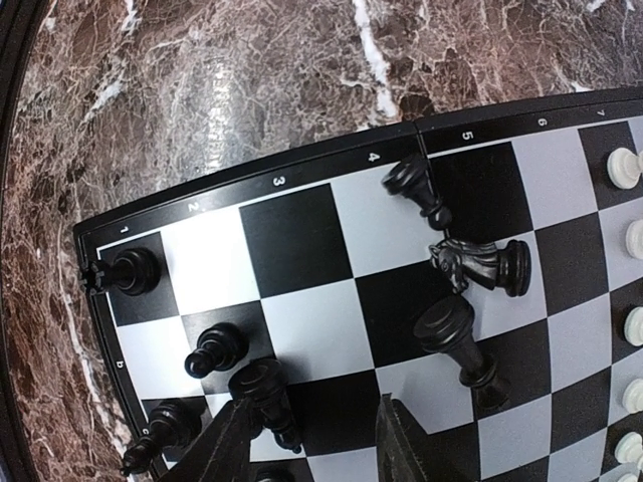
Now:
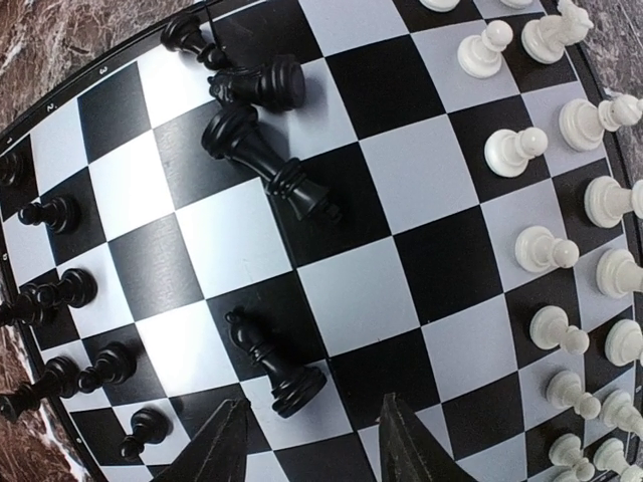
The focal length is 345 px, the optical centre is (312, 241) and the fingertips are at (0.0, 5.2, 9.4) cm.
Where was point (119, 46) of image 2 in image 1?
[298, 151]
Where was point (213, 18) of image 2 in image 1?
[429, 153]
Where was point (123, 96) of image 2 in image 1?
[313, 227]
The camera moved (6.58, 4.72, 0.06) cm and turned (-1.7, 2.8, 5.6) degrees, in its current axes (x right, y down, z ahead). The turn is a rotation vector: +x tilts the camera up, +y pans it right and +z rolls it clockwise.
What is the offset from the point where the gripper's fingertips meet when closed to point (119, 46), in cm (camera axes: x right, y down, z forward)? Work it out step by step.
In image 1: (298, 151)
Lens distortion: too large to triangulate
Estimated depth ≈ 11.0 cm
Right of the camera ≈ -7.9 cm
Down from the camera ≈ -8.0 cm
Offset = (right, down, depth) - fingertips = (-7.9, -8.0, 11.0) - (0.0, 5.2, 9.4) = (-7.9, -13.2, 1.6) cm
Is that point where the fingertips would close? no
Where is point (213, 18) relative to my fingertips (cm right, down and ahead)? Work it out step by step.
In image 1: (429, 153)
Lens distortion: too large to triangulate
Estimated depth ≈ 10.6 cm
Right of the camera ≈ -3.7 cm
Down from the camera ≈ -8.3 cm
Offset = (right, down, depth) - fingertips = (-3.7, -8.3, 10.6) - (0.0, 5.2, 9.4) = (-3.7, -13.5, 1.2) cm
Is that point where the fingertips would close? no
